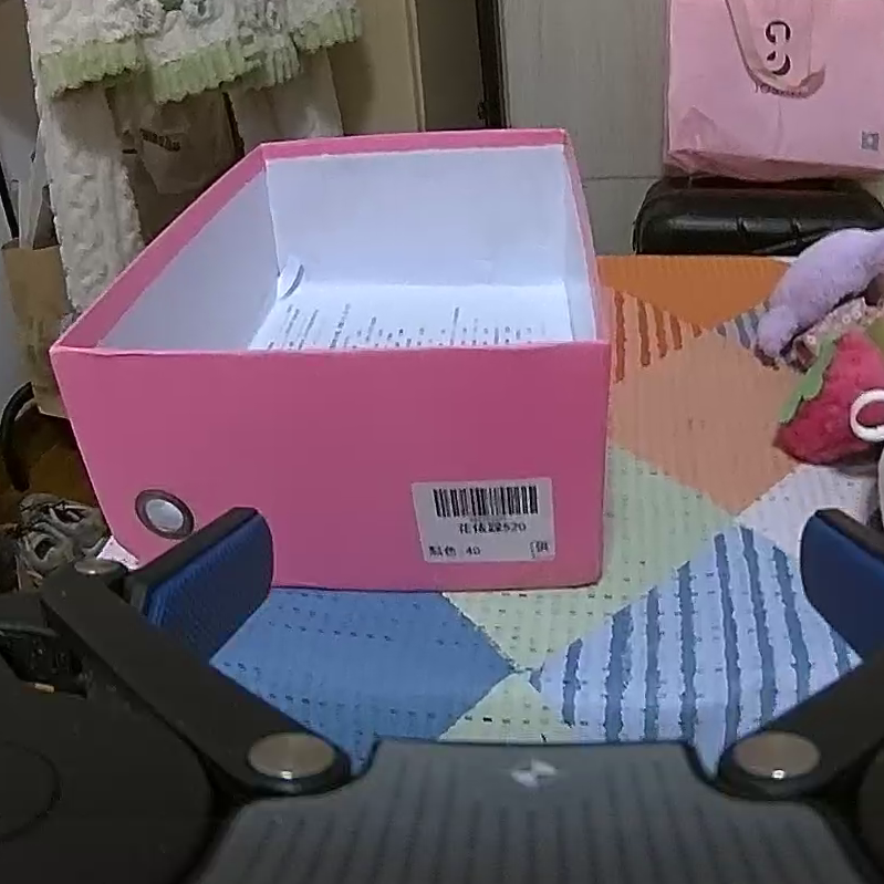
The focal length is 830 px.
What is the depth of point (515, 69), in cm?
119.2
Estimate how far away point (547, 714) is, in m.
0.26
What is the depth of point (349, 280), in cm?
55.1
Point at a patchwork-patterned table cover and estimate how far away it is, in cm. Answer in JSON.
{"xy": [699, 636], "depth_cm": 28.3}
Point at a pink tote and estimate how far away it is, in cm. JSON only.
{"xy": [780, 76], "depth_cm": 103.8}
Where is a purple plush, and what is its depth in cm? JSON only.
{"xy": [841, 261], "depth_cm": 44.0}
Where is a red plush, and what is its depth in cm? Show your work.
Pixel: (817, 436)
Edges: (809, 463), (881, 353)
Apparent size = sqrt((881 - 809)^2 + (463 - 353)^2) = 131 px
Physical size ≈ 6.1 cm
Distance = focal length * physical size / apparent size = 830 * 6.1 / 131 = 38.6 cm
